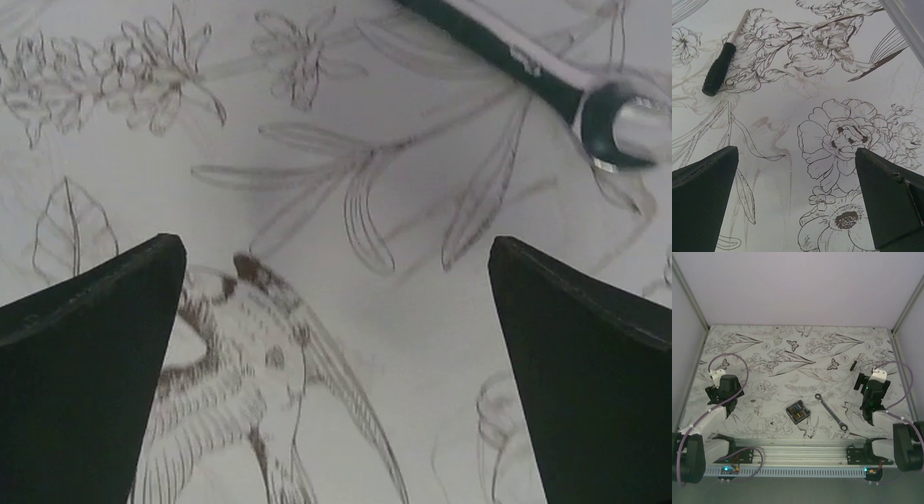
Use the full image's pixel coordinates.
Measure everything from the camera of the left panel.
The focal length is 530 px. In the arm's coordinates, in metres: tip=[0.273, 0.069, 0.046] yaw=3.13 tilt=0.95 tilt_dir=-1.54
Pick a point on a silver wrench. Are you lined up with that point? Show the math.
Silver wrench: pixel (448, 24)
Spot straight below the gripper: (330, 240)
Gap right in the image: about 0.043 m
Gap up in the image: about 0.079 m
Image right, in the arm's axes = (cos(yaw), sin(yaw)) = (cos(3.13), sin(3.13)) = (-1.000, 0.012)
Image up, in the arm's axes = (-sin(yaw), cos(yaw)) = (-0.012, -1.000)
Move = gap right * image right + gap up * image up = 0.043 * (-1.000, 0.012) + 0.079 * (-0.012, -1.000) = (-0.044, -0.078) m
New position = tip + move = (0.273, 0.069) + (-0.044, -0.078) = (0.229, -0.009) m
Distance to move = sqrt((-0.044)^2 + (-0.078)^2) = 0.090 m
Lined up (within 0.02 m)? 0.090 >= 0.02, so no
